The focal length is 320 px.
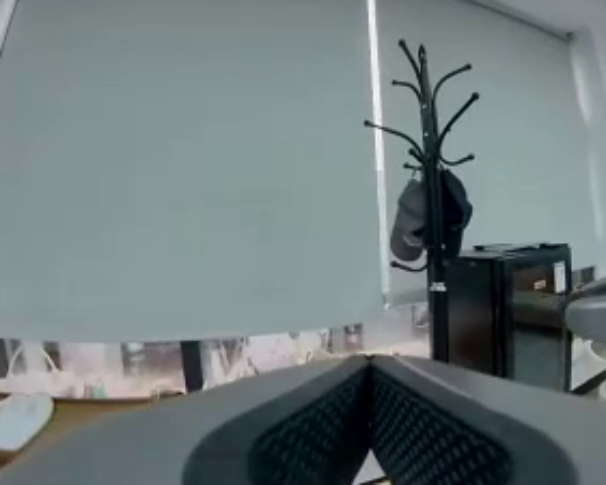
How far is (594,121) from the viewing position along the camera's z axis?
5.590 feet

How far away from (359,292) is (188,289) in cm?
71.7

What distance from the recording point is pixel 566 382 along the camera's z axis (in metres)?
0.967

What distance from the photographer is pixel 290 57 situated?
1362 mm

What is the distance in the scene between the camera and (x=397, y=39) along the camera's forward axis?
1449mm

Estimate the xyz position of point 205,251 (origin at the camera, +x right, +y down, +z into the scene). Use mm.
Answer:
(-389, 38, 1328)

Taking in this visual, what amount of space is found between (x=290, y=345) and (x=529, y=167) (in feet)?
5.618

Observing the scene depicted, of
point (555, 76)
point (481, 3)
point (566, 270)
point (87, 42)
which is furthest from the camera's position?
point (555, 76)

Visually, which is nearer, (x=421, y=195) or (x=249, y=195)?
(x=421, y=195)

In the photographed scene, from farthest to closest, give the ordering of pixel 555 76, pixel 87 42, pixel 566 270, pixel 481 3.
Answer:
pixel 555 76
pixel 481 3
pixel 87 42
pixel 566 270

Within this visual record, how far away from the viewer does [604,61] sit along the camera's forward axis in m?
1.579

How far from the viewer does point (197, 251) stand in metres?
1.320

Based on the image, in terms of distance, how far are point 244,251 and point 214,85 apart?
28.19 inches

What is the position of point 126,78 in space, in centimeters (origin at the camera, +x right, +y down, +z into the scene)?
(-77.4, -66.0, 123.5)

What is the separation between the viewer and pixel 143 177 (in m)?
1.272

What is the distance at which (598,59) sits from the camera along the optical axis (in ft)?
5.117

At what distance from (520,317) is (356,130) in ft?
3.443

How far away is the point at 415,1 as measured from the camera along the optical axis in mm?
1466

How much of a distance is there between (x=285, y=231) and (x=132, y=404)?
83.1cm

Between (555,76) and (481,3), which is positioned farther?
(555,76)

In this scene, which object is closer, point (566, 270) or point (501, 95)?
point (566, 270)

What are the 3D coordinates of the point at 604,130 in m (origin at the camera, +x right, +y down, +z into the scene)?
(2.170, -0.773, 1.640)

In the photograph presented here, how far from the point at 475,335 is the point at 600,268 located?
1789 millimetres
